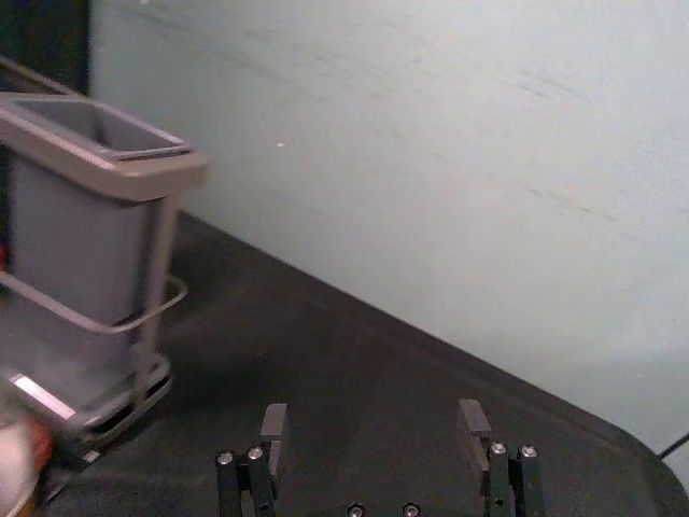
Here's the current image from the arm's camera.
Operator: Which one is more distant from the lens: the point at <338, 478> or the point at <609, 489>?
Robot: point at <609, 489>
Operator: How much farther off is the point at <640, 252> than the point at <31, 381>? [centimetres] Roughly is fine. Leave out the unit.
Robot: 39
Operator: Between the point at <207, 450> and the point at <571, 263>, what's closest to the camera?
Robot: point at <207, 450>
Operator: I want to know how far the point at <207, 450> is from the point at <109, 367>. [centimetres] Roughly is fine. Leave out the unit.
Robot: 8
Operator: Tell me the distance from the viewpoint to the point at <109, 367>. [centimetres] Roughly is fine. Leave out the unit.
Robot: 23
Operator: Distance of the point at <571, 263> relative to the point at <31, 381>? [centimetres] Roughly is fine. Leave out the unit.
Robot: 68
